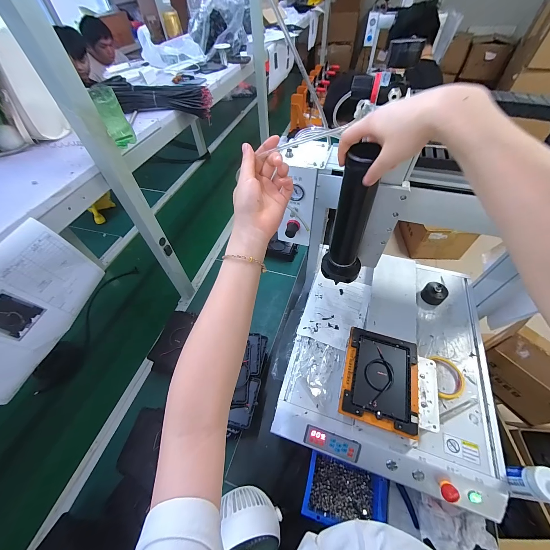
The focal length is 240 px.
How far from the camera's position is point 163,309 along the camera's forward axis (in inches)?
42.33

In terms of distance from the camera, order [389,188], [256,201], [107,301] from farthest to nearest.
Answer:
[107,301] > [389,188] > [256,201]

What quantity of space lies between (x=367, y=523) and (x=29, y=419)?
101.2 cm

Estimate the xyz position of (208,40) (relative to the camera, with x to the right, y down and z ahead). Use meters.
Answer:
(-0.297, -1.053, 1.081)

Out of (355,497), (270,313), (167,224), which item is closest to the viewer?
(355,497)

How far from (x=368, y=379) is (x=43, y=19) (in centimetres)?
83.4

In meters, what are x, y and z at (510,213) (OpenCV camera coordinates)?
(0.190, -0.049, 0.194)

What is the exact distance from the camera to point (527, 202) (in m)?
0.18

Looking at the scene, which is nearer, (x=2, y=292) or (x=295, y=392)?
(x=2, y=292)

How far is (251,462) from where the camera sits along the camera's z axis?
0.63 m

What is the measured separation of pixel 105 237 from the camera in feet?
4.06

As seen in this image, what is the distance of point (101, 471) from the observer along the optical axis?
0.65 metres

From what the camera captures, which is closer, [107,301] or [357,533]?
[357,533]

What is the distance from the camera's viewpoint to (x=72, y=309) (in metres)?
0.53

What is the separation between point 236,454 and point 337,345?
393 mm

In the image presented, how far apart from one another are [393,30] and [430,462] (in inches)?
92.05

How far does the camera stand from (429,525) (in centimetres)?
51.2

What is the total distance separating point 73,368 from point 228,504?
2.287ft

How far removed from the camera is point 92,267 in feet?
1.80

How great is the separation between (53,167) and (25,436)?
820mm

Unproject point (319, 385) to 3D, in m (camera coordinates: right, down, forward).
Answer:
(0.106, 0.264, 0.577)

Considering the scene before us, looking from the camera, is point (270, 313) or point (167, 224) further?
point (167, 224)

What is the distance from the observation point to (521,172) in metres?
0.18
